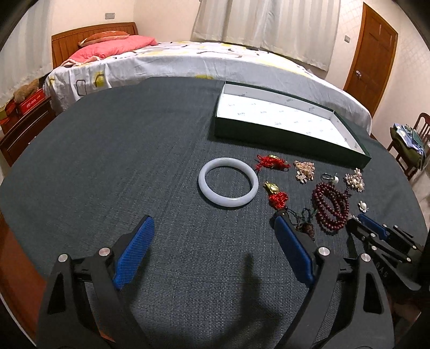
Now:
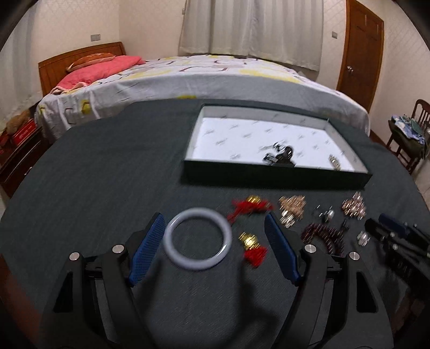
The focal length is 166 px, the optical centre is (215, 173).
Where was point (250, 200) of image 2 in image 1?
[271, 156]
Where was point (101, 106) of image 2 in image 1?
[116, 79]
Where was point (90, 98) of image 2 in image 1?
[104, 71]
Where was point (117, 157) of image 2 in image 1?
[144, 116]
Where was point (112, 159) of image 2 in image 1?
[138, 117]
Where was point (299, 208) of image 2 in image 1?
[311, 171]
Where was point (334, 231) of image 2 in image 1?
[340, 192]
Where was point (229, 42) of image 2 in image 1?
[243, 33]
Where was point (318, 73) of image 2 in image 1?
[327, 73]
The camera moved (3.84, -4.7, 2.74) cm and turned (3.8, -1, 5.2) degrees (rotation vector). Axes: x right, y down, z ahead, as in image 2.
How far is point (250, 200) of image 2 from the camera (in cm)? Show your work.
In image 1: (271, 156)
Lens distortion: small
With the camera's turn undone = (271, 156) rotated by (-3.8, 1, -5.2) degrees = (273, 162)
Shift in y = 162 - 200 = -38 px
Pixels from centre = 162 - 173 = -11 px
Depth = (focal length * move down - pixels from centre * move ahead) / shift = (166 * (-4.7) - (-11) * 2.74) / (-38) = (-780.2 - (-30.14)) / (-38) = -750.06 / (-38) = 19.7 cm
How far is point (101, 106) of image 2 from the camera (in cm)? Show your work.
In image 1: (116, 79)
Lens distortion: too large to triangulate
Estimated depth ≈ 59.0 cm
